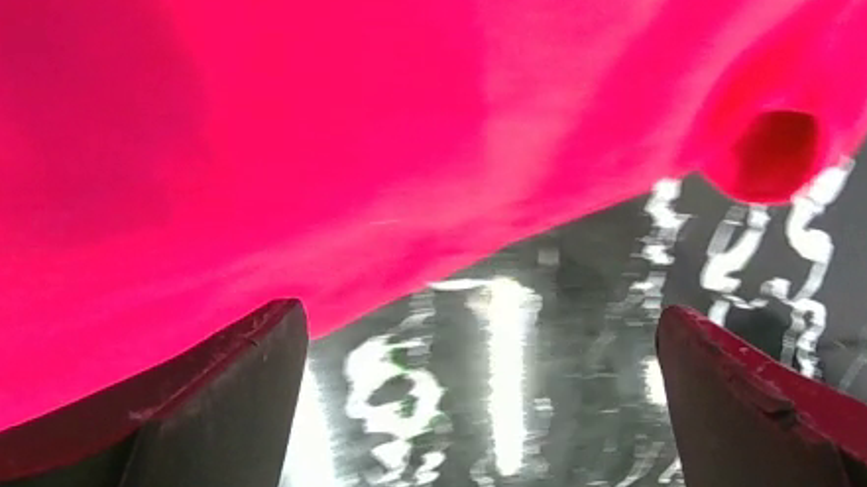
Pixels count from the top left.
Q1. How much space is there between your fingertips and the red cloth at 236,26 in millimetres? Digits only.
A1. 74

